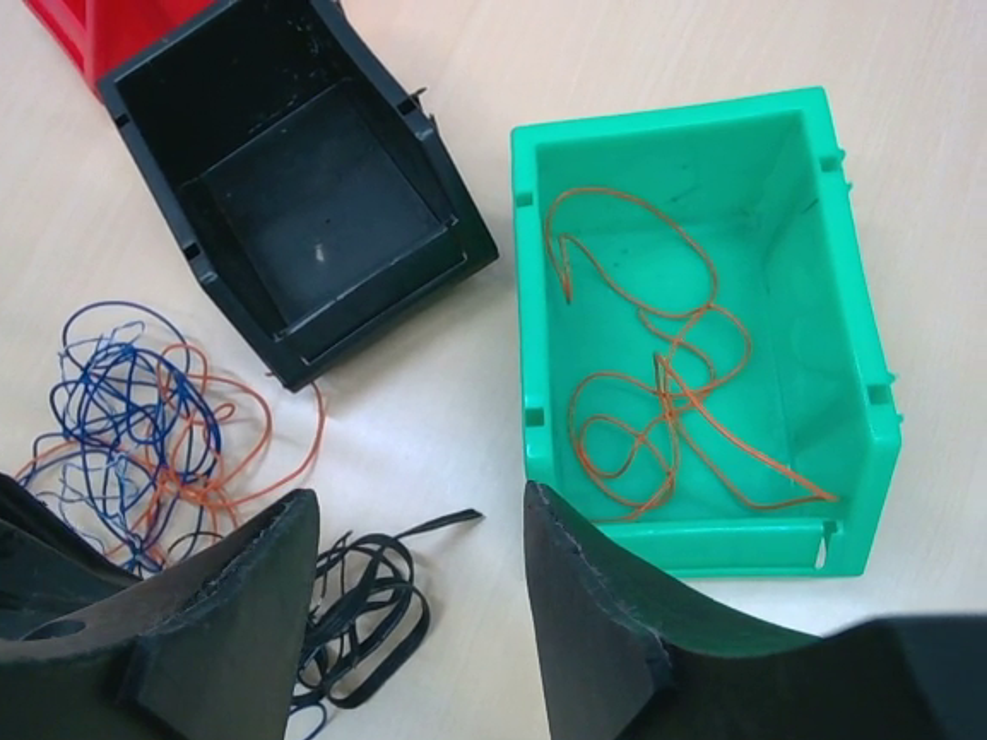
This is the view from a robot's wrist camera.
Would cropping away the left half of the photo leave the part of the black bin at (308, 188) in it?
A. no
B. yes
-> A.
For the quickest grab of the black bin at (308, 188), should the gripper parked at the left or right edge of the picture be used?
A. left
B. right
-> A.
